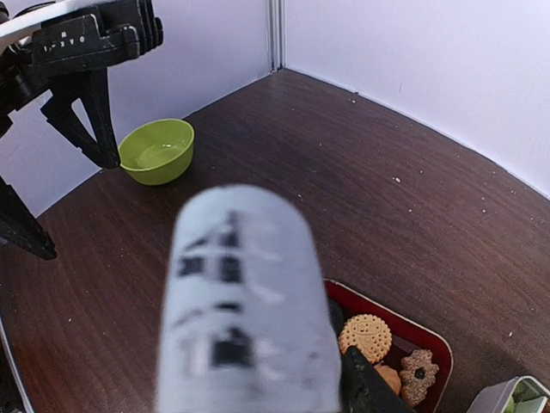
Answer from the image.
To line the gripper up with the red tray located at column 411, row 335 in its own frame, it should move 4.8 inches right and 4.8 inches down.
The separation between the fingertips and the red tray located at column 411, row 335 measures 8.0 inches.
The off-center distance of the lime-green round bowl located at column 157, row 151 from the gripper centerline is 7.3 inches left.
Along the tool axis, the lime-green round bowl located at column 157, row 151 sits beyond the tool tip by 13.5 inches.
